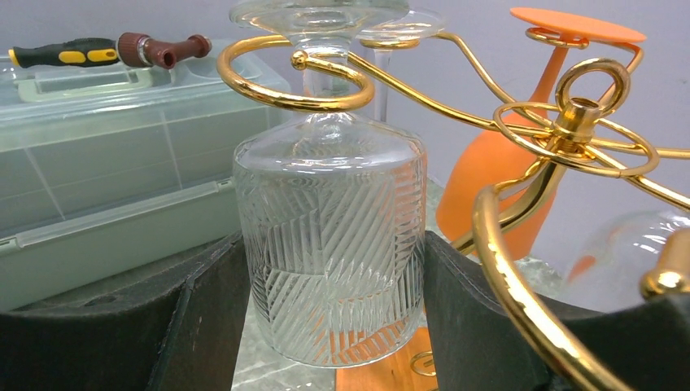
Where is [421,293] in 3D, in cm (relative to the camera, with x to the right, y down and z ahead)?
(2.5, 3.6, 12.9)

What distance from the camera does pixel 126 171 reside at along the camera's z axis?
35.6cm

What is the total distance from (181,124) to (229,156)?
0.213ft

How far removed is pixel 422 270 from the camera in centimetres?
12.8

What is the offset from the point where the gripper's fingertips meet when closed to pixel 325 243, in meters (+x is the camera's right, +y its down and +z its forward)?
(-0.002, -0.004, -0.045)

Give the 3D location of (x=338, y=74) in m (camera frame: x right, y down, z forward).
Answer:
(-0.004, -0.035, 0.105)

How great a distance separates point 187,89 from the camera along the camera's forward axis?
0.371 metres

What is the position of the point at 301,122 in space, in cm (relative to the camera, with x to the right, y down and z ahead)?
(-1.6, -2.2, 11.0)

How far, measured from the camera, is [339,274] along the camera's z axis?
0.108m

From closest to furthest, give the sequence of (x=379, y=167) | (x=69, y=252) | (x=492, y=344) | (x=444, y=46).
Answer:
(x=492, y=344) < (x=379, y=167) < (x=69, y=252) < (x=444, y=46)

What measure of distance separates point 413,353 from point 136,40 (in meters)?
0.461

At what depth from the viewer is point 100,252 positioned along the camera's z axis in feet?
1.259

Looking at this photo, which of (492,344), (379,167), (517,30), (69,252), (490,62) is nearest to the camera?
(492,344)

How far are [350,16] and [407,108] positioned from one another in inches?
23.25

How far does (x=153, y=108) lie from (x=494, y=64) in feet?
1.462

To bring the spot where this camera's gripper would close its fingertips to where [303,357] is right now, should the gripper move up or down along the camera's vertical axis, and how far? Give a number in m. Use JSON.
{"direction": "down", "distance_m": 0.036}

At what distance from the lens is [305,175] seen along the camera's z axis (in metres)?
0.098

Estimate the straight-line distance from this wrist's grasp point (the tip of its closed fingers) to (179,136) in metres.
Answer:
0.292

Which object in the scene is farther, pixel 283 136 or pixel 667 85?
pixel 667 85

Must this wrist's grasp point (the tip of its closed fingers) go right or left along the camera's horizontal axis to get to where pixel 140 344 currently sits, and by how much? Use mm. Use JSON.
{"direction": "left", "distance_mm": 35}

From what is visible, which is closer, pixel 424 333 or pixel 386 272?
pixel 386 272

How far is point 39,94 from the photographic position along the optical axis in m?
0.329

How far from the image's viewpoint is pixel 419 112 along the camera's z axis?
648 millimetres

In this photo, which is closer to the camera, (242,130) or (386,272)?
(386,272)

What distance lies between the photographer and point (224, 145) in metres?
0.403

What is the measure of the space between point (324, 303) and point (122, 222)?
0.347 m

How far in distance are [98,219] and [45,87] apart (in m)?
0.137
